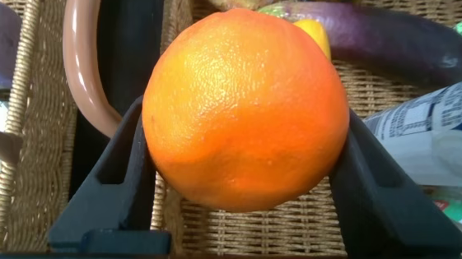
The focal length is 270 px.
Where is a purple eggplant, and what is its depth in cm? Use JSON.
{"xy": [393, 37], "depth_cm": 18.6}
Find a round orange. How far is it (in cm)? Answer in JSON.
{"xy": [245, 111], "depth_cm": 7.5}
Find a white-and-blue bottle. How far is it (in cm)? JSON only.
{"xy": [434, 127], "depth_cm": 12.2}
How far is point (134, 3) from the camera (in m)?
0.246
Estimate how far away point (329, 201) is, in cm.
20.2
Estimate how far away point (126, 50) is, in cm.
24.0
